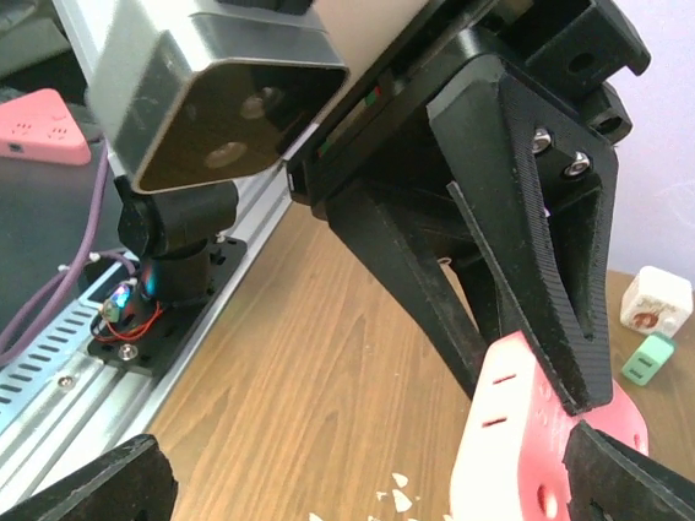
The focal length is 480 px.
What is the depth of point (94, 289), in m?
0.47
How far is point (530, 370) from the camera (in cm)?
10.7
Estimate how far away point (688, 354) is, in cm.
53.7
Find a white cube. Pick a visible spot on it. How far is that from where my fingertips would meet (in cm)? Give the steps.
Where the fingertips would meet: pixel (369, 461), depth: about 9.6 cm
White cube: pixel (657, 303), depth: about 52.1 cm
Ahead = object depth - fingertip depth = 52.1 - 9.6 = 42.5 cm
Right of the fingertips: about 31.8 cm
Down from the fingertips: about -2.5 cm
Distance = sqrt(ahead^2 + right^2 + down^2) = sqrt(42.5^2 + 31.8^2 + (-2.5)^2) = 53.1 cm
